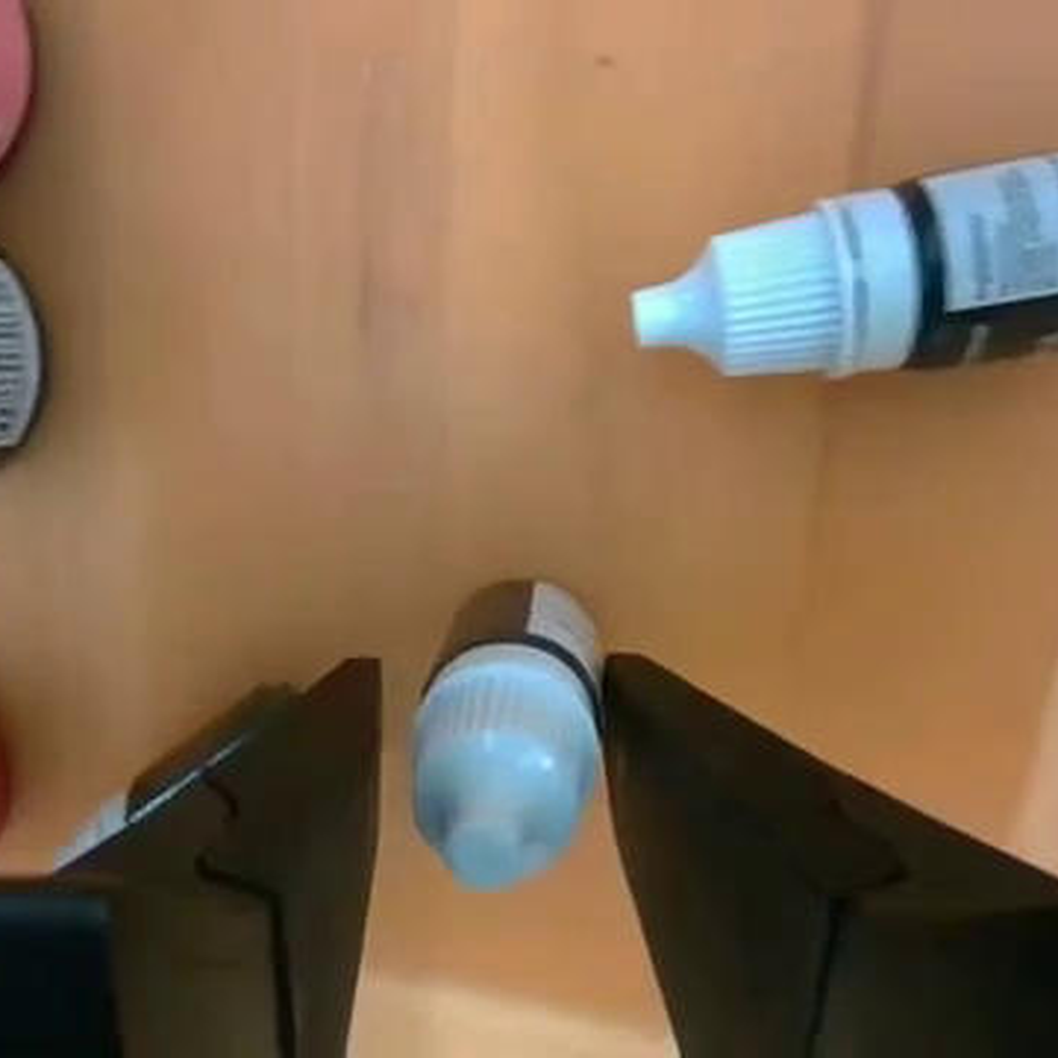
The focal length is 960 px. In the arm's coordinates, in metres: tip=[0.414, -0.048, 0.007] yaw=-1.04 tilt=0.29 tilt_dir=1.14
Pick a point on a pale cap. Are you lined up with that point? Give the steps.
Pale cap: pixel (501, 759)
Spot straight below the gripper: (500, 703)
Gap right in the image ≈ 0.003 m
Gap up in the image ≈ 0.003 m
Image right, in the arm's axes = (cos(yaw), sin(yaw)) = (cos(-1.04), sin(-1.04)) = (0.506, -0.862)
Image up, in the arm's axes = (-sin(yaw), cos(yaw)) = (0.862, 0.506)
Move = gap right × image right + gap up × image up = 0.003 × (0.506, -0.862) + 0.003 × (0.862, 0.506) = (0.004, -0.001) m
New position = tip + move = (0.414, -0.048) + (0.004, -0.001) = (0.418, -0.049) m
Length of the move = √(0.004² + (-0.001)²) = 0.004 m
Lined up (within 0.02 m)? 0.004 < 0.02, so yes
